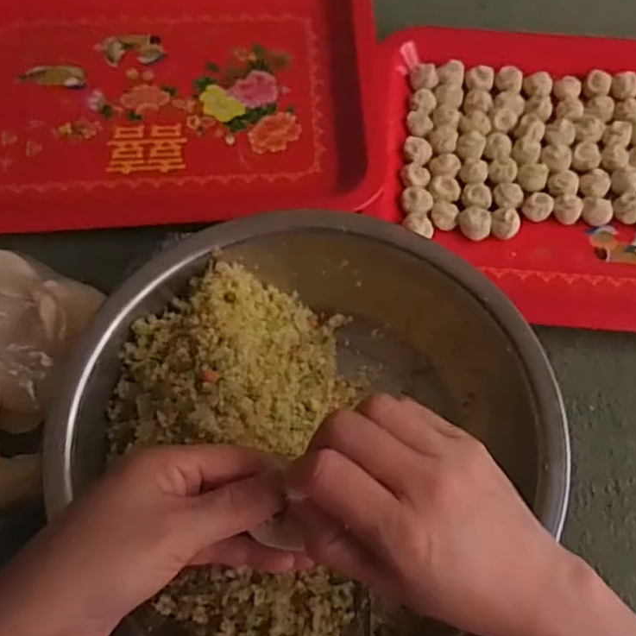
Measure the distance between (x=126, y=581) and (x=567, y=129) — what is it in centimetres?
46.3

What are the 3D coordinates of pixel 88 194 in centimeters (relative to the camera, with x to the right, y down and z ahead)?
(-17.5, -9.2, 49.6)

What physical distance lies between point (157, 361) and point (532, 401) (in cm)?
22.1

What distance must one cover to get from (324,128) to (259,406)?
10.42 inches

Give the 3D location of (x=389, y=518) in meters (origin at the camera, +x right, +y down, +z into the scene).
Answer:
(0.028, 0.078, 0.233)

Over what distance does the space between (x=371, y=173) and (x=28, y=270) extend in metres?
0.252

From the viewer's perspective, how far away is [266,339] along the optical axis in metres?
0.403

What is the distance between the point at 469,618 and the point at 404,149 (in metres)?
0.361

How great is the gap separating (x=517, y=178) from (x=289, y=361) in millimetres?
239

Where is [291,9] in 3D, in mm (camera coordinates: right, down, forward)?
(-22, -265, 575)

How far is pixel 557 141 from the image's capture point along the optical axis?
50.5 centimetres

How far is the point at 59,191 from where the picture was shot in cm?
49.7

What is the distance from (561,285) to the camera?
0.459 m

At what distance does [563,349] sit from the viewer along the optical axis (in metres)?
0.438

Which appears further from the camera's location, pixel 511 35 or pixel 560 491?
pixel 511 35

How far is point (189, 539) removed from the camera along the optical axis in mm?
249

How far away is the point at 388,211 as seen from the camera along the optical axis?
1.564 feet

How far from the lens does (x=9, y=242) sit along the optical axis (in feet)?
1.574

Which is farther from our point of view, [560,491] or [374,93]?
[374,93]

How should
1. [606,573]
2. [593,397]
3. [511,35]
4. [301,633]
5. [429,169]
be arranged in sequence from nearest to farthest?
[301,633] < [606,573] < [593,397] < [429,169] < [511,35]

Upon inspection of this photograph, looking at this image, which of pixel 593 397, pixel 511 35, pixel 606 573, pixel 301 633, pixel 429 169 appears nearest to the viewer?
pixel 301 633

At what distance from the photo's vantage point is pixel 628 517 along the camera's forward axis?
38.7 cm

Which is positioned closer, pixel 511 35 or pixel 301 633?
pixel 301 633
